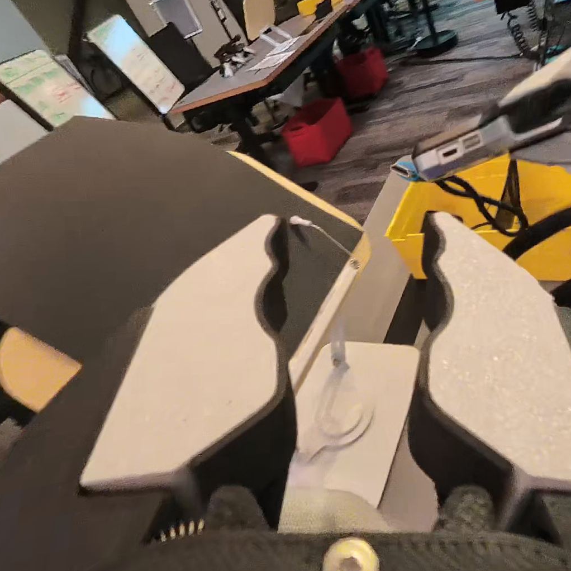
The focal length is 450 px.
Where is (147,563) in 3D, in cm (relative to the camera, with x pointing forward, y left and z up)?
(5.5, 1.4, -3.0)

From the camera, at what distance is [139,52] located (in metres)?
1.654

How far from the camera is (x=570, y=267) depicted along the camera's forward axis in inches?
20.59

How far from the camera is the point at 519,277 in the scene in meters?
0.093

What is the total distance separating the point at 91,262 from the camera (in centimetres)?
47.1

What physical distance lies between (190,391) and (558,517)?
0.185 feet

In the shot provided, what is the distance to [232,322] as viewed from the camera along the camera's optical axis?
9.1cm

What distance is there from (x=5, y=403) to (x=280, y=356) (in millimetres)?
1670

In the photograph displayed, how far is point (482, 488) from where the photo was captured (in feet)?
0.209

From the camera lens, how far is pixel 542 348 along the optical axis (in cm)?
7.6

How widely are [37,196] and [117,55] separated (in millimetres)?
1275

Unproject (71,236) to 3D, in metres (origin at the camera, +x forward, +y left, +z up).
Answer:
(0.489, 0.207, 0.053)

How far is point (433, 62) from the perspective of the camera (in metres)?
3.463

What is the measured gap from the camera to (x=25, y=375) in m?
0.407

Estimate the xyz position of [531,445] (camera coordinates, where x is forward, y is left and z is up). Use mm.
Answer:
(62, -36, -23)
